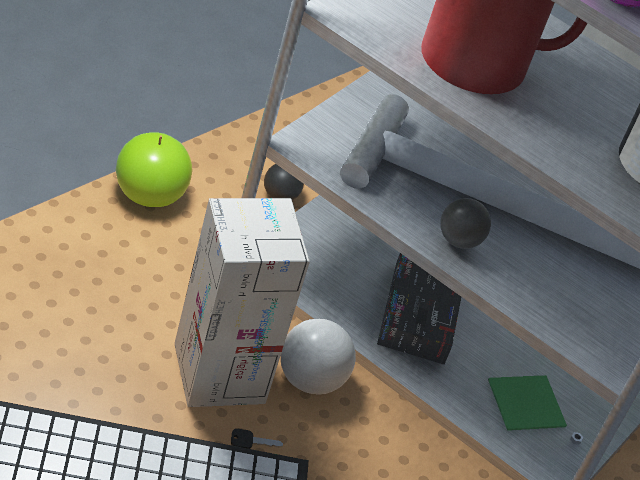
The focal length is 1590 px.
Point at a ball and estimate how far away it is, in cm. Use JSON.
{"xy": [465, 223], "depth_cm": 132.4}
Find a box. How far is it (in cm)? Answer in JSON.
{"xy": [240, 301], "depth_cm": 128.8}
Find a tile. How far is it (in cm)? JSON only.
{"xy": [527, 402], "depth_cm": 144.6}
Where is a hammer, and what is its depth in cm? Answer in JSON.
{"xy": [469, 181], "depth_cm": 138.6}
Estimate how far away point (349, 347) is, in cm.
138.9
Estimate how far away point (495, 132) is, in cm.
123.5
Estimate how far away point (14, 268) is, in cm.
144.4
